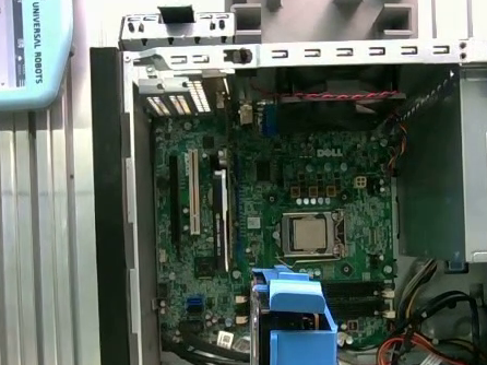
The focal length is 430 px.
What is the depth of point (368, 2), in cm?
45.8
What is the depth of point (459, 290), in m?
0.46
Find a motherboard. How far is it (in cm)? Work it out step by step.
Position in the image: (250, 198)
Edges: (156, 234), (391, 229)
Span in the image = sqrt((391 - 156)**2 + (234 - 229)**2) = 235 px
Physical span ~ 24.3 cm
Distance from the camera = focal length * physical span / span in the image = 430 * 24.3 / 235 = 44.5 cm
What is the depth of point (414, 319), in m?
0.43
